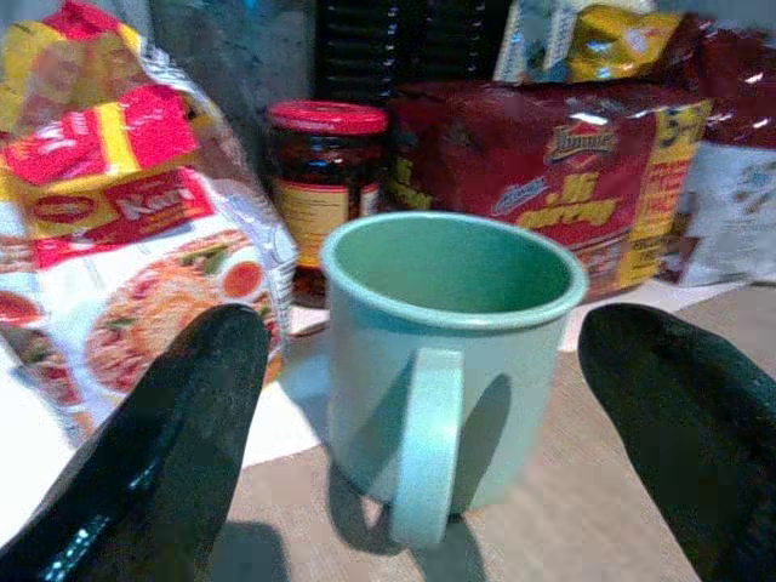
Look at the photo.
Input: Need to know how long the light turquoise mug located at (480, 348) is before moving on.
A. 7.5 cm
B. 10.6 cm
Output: B
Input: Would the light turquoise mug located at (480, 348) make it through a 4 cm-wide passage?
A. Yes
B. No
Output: B
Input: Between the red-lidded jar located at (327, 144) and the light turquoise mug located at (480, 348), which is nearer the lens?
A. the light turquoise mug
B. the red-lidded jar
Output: A
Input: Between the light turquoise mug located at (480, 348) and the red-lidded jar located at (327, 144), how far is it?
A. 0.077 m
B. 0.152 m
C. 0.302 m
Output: B
